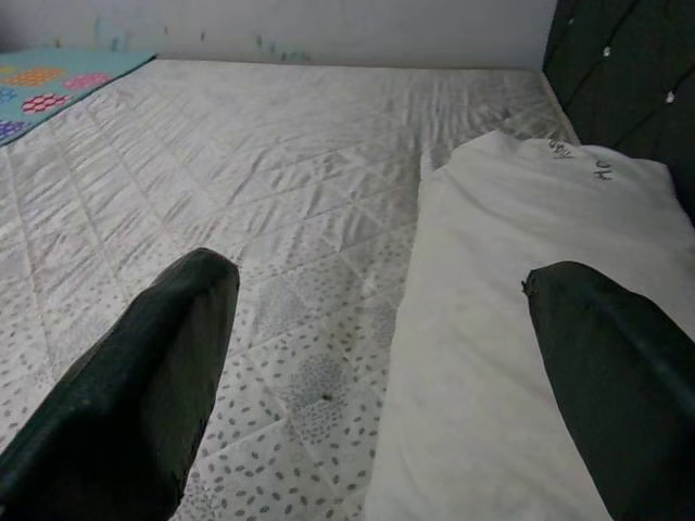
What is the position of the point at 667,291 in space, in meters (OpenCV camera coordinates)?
(0.265, 0.028, 0.366)

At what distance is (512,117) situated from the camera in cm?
102.5

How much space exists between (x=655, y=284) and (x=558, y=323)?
352mm

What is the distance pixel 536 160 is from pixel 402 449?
1.343 ft

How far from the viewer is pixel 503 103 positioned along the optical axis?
1.08 meters

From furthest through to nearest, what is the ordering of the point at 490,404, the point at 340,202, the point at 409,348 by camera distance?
1. the point at 340,202
2. the point at 409,348
3. the point at 490,404

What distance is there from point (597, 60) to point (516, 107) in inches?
8.51

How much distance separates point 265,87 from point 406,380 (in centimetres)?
107.3

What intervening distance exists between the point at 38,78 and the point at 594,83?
4.881 ft

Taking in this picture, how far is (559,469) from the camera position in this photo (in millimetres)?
278

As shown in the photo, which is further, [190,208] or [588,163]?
[190,208]

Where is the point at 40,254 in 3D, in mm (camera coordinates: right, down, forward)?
(-477, -4, 687)

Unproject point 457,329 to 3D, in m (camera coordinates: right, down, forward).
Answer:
(0.093, 0.061, 0.374)

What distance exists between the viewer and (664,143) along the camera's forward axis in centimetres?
63.0

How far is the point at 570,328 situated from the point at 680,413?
26 millimetres

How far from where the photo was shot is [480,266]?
418 mm

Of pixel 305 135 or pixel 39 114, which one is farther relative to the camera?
pixel 39 114

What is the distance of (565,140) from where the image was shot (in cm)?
92.9

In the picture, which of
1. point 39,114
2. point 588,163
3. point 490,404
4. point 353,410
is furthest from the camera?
point 39,114

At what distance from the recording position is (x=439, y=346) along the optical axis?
1.221ft

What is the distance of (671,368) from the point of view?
0.06 metres

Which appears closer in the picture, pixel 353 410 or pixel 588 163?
pixel 353 410

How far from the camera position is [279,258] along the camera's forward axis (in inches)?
26.25
